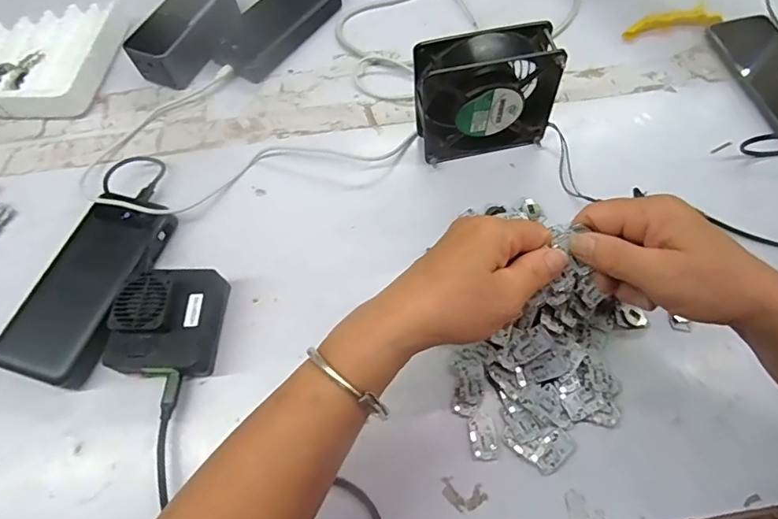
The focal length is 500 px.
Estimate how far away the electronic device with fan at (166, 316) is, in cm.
38.5
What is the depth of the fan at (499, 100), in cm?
44.6
